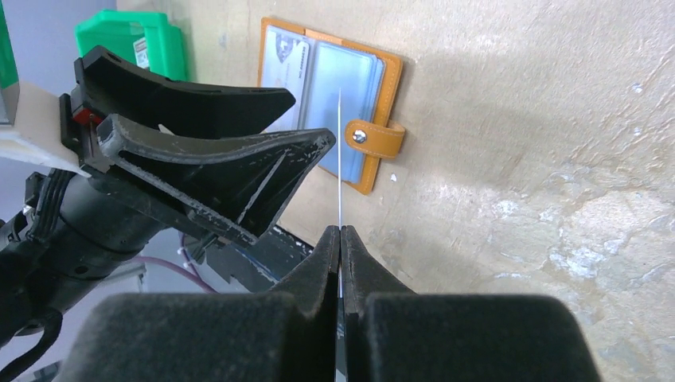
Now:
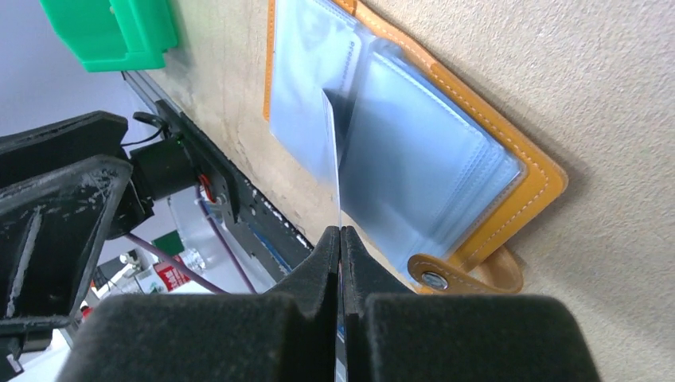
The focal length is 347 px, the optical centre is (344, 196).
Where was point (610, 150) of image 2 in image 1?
[415, 51]
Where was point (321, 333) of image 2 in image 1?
on the gripper
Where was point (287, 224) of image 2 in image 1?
hidden
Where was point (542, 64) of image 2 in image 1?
[384, 27]
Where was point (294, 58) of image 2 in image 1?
[274, 69]
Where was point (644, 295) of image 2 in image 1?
[450, 114]
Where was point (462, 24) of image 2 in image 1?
[352, 22]
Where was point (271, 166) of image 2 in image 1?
hidden
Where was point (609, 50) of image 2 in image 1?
[402, 12]
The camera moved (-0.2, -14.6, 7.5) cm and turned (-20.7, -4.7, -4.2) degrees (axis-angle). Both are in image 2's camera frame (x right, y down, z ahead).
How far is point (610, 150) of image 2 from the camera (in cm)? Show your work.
Same point in image 1: (415, 51)
Lens distortion: small
Corrected for the turn = (415, 51) rotated by (20.7, 4.7, 4.2) degrees = (488, -129)
Disparity in y = -129 - 150 = -279 px
Pixels from centre = -129 - 196 = -325 px
Depth = (focal length * move down - pixels from centre * move ahead) / disparity = (347 * (-14.6) - (-325) * 7.5) / (-279) = (-5066.2 - (-2437.5)) / (-279) = -2628.7 / (-279) = 9.4 cm
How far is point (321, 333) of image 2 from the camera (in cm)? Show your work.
Same point in image 1: it moves with the camera, so can't triangulate
Estimated depth ~ 4.8 cm
